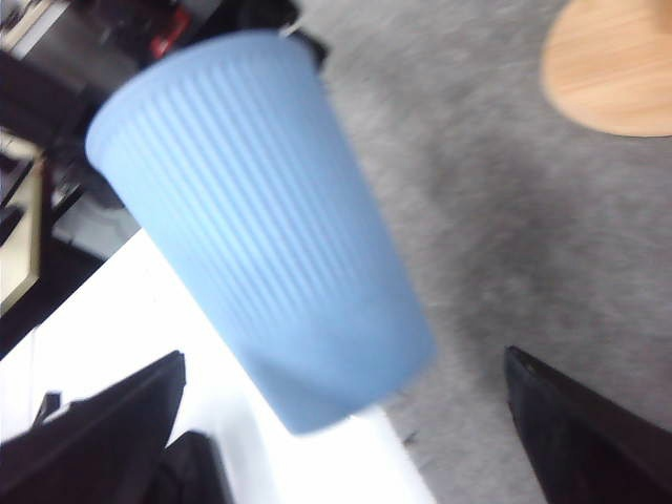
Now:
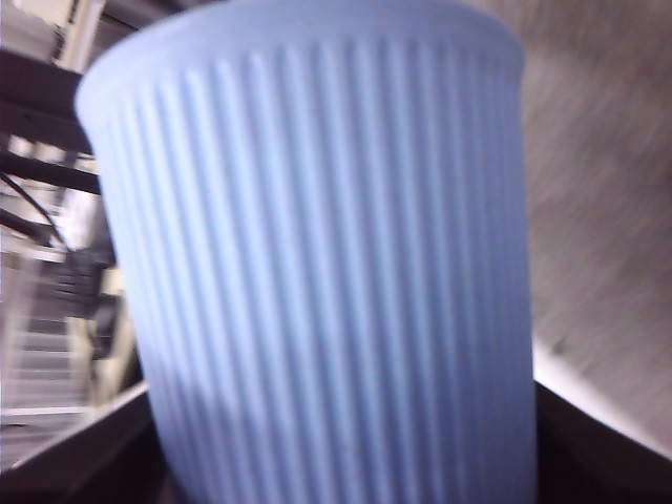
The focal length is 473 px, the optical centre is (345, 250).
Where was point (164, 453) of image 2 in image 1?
on the gripper
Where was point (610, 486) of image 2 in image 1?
on the gripper
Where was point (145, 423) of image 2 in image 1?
on the gripper
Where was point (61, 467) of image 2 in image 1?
on the gripper
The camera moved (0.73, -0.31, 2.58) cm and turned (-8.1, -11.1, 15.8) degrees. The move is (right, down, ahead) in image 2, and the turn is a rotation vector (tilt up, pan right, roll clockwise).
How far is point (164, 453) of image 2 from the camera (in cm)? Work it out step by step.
Same point in image 1: it moves with the camera, so can't triangulate
Estimated depth ≈ 7.8 cm
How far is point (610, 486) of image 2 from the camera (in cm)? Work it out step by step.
Same point in image 1: it moves with the camera, so can't triangulate
Estimated depth ≈ 6.6 cm
